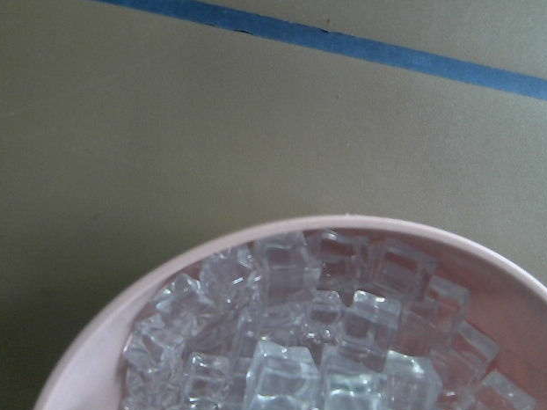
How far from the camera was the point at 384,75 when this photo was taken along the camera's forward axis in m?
0.207

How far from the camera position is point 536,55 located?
20.9cm

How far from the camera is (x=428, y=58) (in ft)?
0.679

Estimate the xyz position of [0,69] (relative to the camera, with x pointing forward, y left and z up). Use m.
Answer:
(0.199, 0.134, 0.066)

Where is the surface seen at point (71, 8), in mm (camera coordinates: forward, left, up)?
(196, 97, 95)

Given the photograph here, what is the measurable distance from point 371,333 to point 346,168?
3.35 inches

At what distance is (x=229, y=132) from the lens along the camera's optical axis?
0.209 m

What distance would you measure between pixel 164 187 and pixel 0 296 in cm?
10.6

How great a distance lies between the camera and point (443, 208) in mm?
221

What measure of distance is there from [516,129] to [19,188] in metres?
0.261

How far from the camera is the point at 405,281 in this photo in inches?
6.79

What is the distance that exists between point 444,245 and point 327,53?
0.122m

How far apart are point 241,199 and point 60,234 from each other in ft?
0.316

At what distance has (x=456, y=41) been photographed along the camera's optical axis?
20.6 cm

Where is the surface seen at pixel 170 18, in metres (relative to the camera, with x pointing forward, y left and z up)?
(0.198, 0.050, 0.091)

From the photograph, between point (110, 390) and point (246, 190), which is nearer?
point (110, 390)

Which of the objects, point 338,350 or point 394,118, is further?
point 394,118

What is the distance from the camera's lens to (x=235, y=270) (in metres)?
0.164

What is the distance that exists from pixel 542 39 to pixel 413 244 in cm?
13.9

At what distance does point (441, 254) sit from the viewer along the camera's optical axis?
15.5 cm

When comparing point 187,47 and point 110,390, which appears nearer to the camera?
point 110,390
